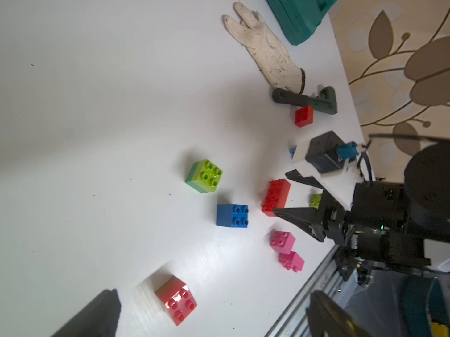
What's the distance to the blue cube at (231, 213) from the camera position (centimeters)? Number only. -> 29.5
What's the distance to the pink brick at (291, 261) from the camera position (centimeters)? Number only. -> 36.7
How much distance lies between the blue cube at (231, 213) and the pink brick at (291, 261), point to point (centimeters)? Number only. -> 16.0
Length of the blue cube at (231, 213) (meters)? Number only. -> 0.046
